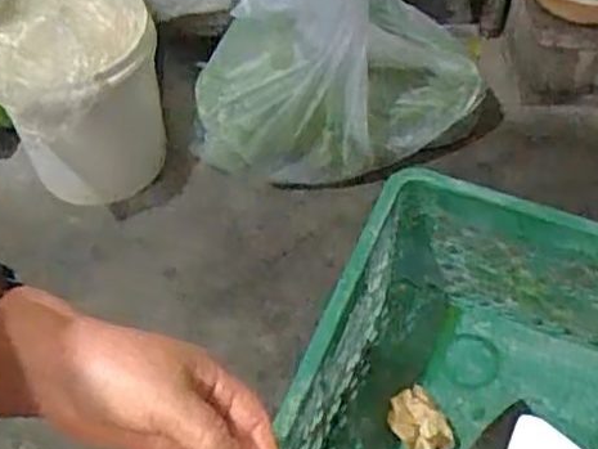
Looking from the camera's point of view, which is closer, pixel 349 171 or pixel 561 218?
pixel 561 218

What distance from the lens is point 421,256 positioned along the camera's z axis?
82.0 cm

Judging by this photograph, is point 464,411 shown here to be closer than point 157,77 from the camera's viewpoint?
Yes

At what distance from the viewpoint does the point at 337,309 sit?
65.2 cm

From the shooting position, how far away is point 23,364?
0.403m

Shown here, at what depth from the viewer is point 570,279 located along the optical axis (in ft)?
2.465

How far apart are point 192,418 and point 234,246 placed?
121.8cm

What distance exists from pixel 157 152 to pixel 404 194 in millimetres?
1042

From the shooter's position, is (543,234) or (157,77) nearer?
(543,234)

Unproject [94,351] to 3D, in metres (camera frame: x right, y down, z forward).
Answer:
(-0.099, 0.062, 0.403)

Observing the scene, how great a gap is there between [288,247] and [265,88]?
1.014 feet

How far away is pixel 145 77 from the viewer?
1.656 m

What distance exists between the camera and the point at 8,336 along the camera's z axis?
398 millimetres

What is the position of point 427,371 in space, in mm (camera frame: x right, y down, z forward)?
(128, 145, 806)

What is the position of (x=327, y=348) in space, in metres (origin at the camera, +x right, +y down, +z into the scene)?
(0.022, 0.095, 0.630)

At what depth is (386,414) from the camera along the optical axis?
77.1cm

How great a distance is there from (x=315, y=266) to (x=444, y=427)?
0.812 meters

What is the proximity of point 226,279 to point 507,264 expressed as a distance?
0.894 metres

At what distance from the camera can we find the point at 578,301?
770mm

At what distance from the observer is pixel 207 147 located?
64.21 inches

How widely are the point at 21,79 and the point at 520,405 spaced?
0.909m

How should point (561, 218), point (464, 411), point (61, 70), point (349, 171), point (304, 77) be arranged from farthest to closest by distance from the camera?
1. point (349, 171)
2. point (304, 77)
3. point (61, 70)
4. point (464, 411)
5. point (561, 218)

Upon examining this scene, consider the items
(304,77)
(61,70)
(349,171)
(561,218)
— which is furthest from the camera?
(349,171)
